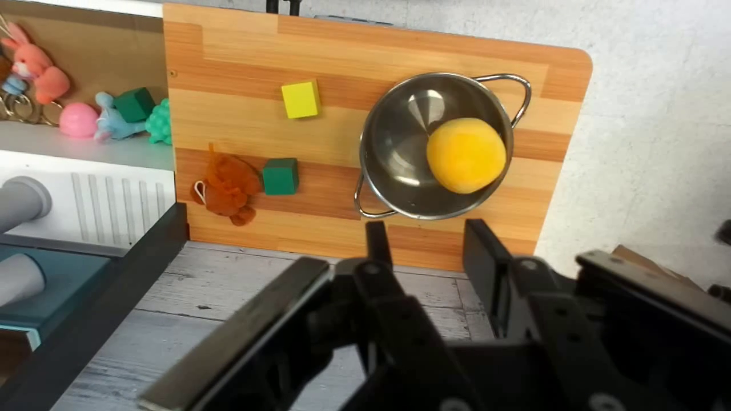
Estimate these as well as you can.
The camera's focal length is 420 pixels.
To crop this photo so the pink rabbit stays in but the yellow cube at pixel 300,95 is cut off, which side should I trim from, left or right?
Answer:
right
Which way, right or left, should the view swing so the shot moves off the pink rabbit and onto the yellow cube at pixel 300,95?
Answer:
right
In top-left-origin pixel coordinates, is the y of the green cube at pixel 280,176 minus the y of the pink rabbit positive or negative?
Answer:
positive
Is the orange plush toy lost if only the right half of the frame is kept?
Answer:
yes
